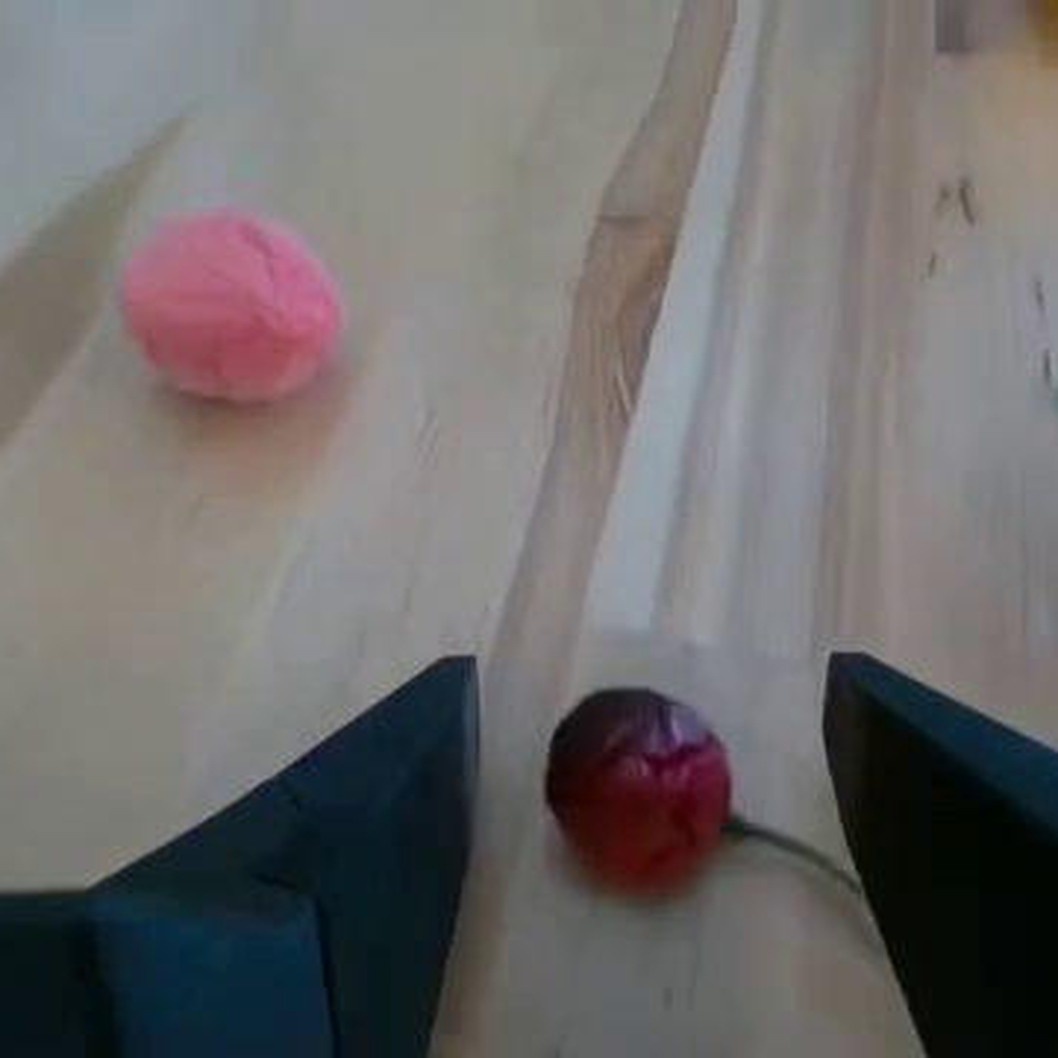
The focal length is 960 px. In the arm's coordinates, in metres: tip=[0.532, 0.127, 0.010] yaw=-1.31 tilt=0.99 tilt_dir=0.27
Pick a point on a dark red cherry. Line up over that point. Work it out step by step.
Dark red cherry: pixel (639, 786)
Spot straight below the gripper: (660, 691)
Gap right in the image ≈ -0.003 m
Gap up in the image ≈ -0.012 m
Image right, in the arm's axes = (cos(yaw), sin(yaw)) = (cos(-1.31), sin(-1.31)) = (0.258, -0.966)
Image up, in the arm's axes = (-sin(yaw), cos(yaw)) = (0.966, 0.258)
Move = gap right × image right + gap up × image up = -0.003 × (0.258, -0.966) + (-0.012) × (0.966, 0.258) = (-0.012, 0.000) m
Goal = tip + move = (0.532, 0.127) + (-0.012, 0.000) = (0.520, 0.127) m
Distance to move = √((-0.012)² + 0.000²) = 0.012 m
Lined up before moving (within 0.02 m)? 0.012 < 0.02, so yes
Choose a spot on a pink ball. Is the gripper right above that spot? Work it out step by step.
Pink ball: pixel (227, 304)
Spot straight below the gripper: (660, 691)
Gap right in the image ≈ -0.058 m
Gap up in the image ≈ 0.054 m
Image right, in the arm's axes = (cos(yaw), sin(yaw)) = (cos(-1.31), sin(-1.31)) = (0.258, -0.966)
Image up, in the arm's axes = (-sin(yaw), cos(yaw)) = (0.966, 0.258)
Move = gap right × image right + gap up × image up = -0.058 × (0.258, -0.966) + 0.054 × (0.966, 0.258) = (0.037, 0.070) m
Goal = tip + move = (0.532, 0.127) + (0.037, 0.070) = (0.569, 0.197) m
Distance to move = √(0.037² + 0.070²) = 0.079 m
Lined up (within 0.02 m)? 0.079 ≥ 0.02, so no
